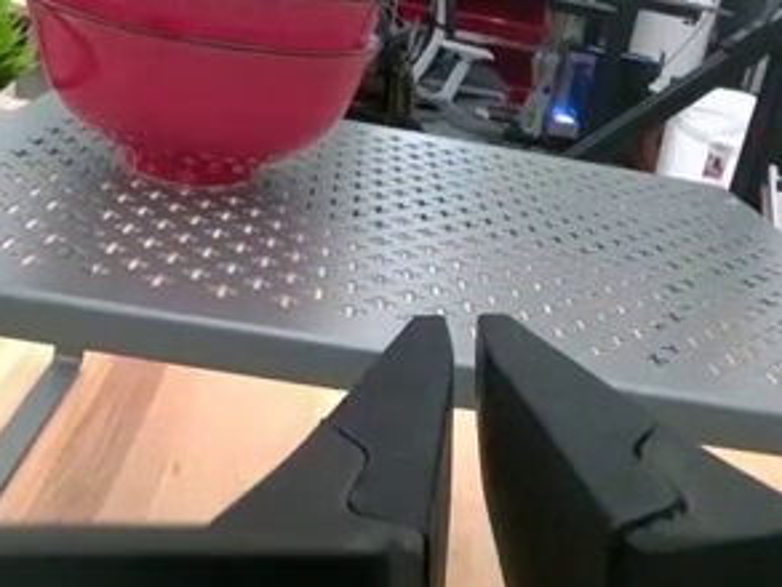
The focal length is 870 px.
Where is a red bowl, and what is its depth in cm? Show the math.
Pixel: (206, 108)
Edges: (48, 75), (334, 125)
Size in the image = sqrt((334 - 48)^2 + (125 - 75)^2) = 290 px
True size ≈ 8.8 cm
Depth = focal length * true size / size in the image = 870 * 8.8 / 290 = 26.4 cm
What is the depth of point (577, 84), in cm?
356.3
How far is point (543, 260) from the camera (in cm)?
28.1
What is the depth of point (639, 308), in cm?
25.5
